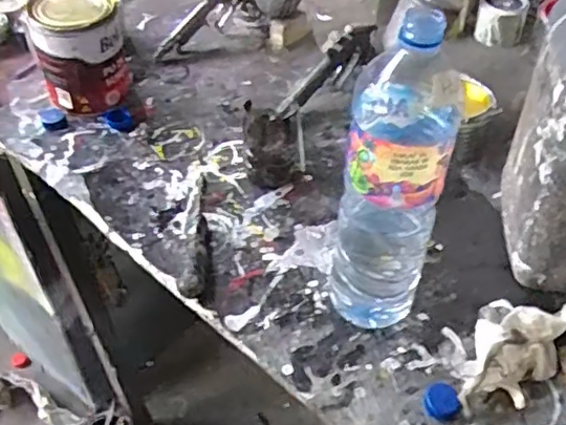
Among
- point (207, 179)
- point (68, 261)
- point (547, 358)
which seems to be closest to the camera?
point (547, 358)

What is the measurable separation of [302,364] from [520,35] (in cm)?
65.3

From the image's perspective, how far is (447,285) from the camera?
67.8 cm

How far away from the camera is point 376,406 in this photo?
1.873 ft

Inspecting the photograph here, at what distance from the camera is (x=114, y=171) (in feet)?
2.577

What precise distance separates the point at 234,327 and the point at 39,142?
39.2cm

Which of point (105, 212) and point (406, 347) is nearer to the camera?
point (406, 347)

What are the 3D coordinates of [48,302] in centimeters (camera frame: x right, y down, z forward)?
(-45.3, 17.5, 125.5)

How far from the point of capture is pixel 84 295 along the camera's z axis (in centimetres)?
112.5

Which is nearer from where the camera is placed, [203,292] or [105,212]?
[203,292]

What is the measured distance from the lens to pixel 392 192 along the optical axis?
0.498 meters

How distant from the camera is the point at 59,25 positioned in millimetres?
799

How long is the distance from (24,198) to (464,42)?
2.365 feet

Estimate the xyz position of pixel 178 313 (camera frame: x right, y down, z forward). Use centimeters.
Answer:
(-19.6, 19.0, 121.3)

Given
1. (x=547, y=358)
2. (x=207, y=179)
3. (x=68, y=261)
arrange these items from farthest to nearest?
(x=68, y=261) → (x=207, y=179) → (x=547, y=358)

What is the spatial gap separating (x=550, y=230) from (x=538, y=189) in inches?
1.58

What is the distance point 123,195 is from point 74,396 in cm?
99.6

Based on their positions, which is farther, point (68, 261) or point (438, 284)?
point (68, 261)

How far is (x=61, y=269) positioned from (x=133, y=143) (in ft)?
1.232

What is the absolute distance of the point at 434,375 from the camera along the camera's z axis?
0.595 meters

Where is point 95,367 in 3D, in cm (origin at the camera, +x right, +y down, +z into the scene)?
(-42.4, 35.2, 146.8)

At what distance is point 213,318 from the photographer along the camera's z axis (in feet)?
2.082

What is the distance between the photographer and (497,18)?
3.152ft
